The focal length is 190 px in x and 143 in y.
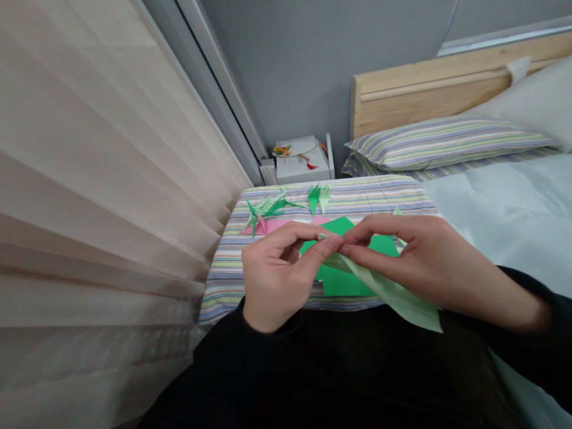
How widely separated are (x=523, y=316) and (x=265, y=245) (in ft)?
0.57

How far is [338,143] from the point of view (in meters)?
1.24

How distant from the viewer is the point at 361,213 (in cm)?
44.2

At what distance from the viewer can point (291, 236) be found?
162mm

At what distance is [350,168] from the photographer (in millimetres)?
1234

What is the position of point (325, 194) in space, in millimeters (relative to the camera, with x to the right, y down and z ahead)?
(103, -70, 486)

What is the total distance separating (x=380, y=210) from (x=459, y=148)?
0.65 m

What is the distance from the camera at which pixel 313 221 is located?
44.4 cm

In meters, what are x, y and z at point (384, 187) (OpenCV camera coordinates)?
(0.262, -0.094, 0.487)

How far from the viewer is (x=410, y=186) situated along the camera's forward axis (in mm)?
469

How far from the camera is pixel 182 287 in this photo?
0.34 meters

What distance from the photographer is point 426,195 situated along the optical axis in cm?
43.6

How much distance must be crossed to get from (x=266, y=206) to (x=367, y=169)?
0.73 m

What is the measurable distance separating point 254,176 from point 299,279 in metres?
0.88

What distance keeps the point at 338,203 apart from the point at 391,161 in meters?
0.42

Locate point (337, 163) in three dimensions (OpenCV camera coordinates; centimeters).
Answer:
(40.8, -53.5, 146.4)

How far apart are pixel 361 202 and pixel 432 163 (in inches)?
21.44

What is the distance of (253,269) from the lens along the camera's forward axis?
0.15 m
